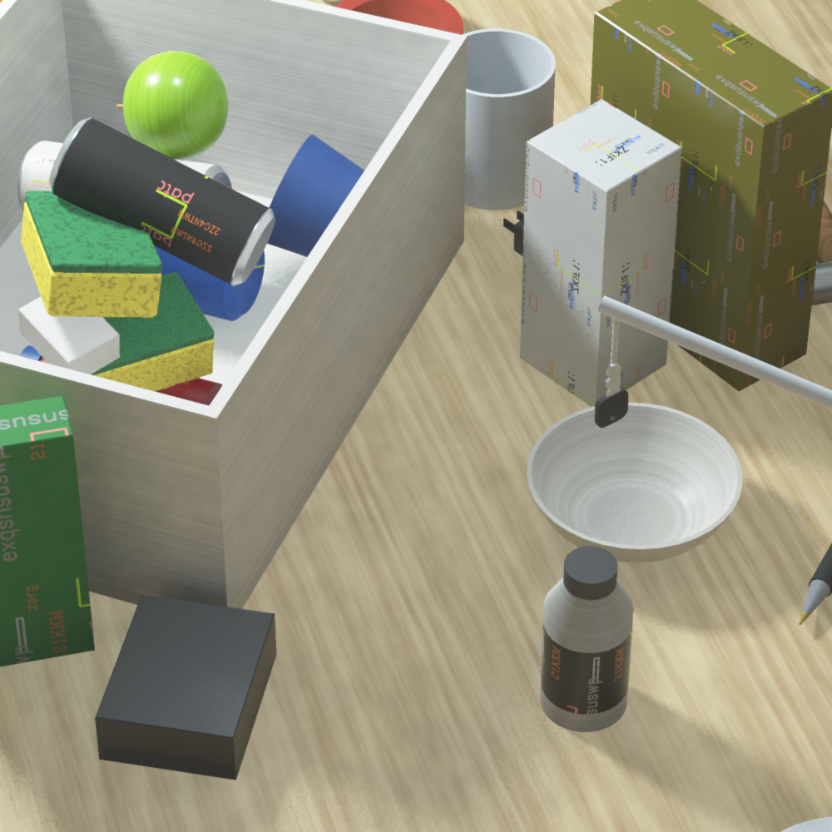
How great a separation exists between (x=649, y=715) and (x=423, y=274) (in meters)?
0.392

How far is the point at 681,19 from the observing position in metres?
1.913

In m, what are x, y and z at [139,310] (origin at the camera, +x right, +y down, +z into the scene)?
(-0.167, -0.064, 1.834)

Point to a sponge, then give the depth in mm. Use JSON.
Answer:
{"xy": [88, 261], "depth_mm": 1813}

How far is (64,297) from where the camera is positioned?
181.6cm

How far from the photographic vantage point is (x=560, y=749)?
1739mm

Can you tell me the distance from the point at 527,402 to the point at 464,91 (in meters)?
0.212

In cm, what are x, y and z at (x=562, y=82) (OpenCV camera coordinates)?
(10.7, -24.4, 222.7)

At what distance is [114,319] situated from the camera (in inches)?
74.38

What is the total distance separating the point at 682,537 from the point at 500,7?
591 mm

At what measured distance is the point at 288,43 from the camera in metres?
2.024

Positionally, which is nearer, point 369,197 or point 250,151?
point 369,197

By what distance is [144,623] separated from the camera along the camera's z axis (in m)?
1.764

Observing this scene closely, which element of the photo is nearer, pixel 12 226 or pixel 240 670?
pixel 240 670

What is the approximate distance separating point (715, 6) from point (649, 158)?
47.2 cm

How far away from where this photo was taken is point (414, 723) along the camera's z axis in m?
1.754

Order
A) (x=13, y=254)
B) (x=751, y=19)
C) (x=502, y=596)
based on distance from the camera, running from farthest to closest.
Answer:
(x=751, y=19), (x=13, y=254), (x=502, y=596)

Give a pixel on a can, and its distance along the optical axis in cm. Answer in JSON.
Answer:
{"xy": [162, 200], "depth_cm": 185.0}

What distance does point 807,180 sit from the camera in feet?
6.197
